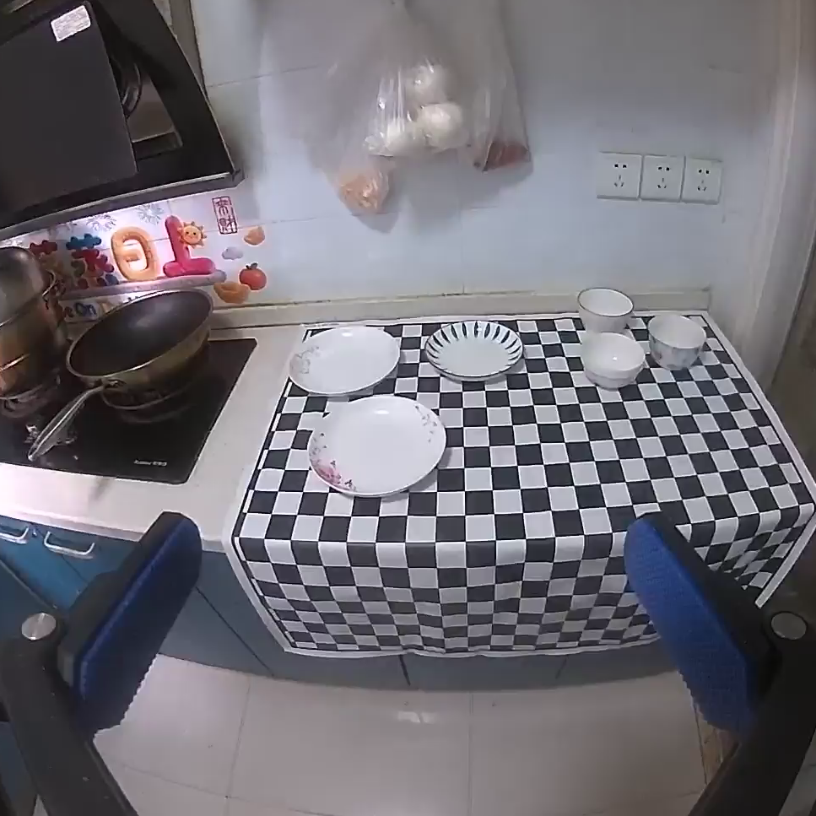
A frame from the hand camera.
I need the width of the white flowered plate at pixel <371, 446>.
8.8in.
In the actual world, the white flowered plate at pixel <371, 446> is how far from the steel pot at pixel <1, 305>?
33.5in.
